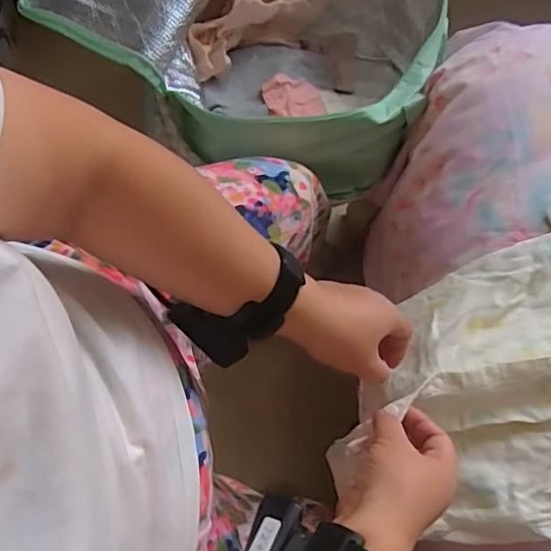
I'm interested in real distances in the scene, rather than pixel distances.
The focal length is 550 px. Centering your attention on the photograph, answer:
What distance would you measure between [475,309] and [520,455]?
0.452 feet

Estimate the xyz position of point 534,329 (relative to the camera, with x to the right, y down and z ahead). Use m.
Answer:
(0.236, 0.050, 0.562)

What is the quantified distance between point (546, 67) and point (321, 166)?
255 millimetres

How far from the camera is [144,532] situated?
314mm

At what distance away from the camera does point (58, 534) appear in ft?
0.67

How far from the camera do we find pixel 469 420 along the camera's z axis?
539 mm

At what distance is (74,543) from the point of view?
0.21m

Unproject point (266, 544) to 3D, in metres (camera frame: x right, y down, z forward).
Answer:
(-0.009, 0.181, 0.375)

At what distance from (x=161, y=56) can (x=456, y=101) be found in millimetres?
346

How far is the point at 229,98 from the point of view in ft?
2.61

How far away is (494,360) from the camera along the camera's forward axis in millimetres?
530

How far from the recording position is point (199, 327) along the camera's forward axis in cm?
41.6

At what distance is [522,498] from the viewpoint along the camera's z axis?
527 millimetres

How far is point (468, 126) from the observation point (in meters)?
0.65

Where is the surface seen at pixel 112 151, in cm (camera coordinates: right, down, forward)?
(-9.0, -6.7, 28.9)

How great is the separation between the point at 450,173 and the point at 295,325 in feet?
1.13
